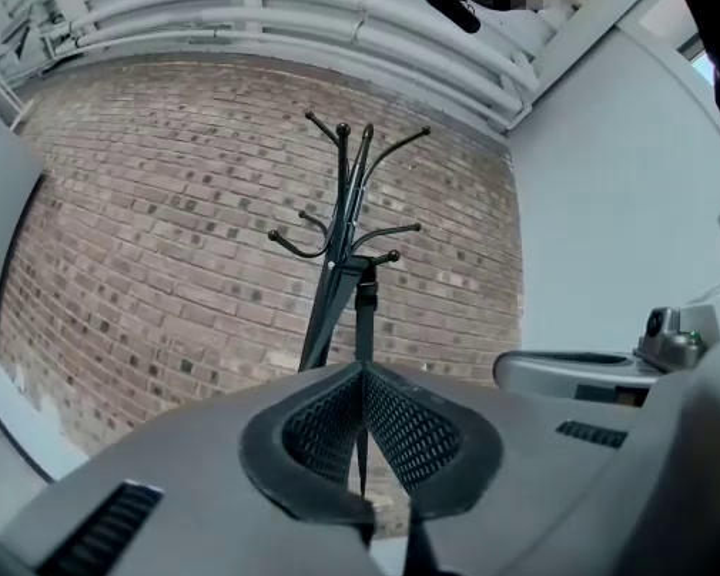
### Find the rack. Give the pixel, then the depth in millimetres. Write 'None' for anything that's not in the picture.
(351, 225), 427 mm

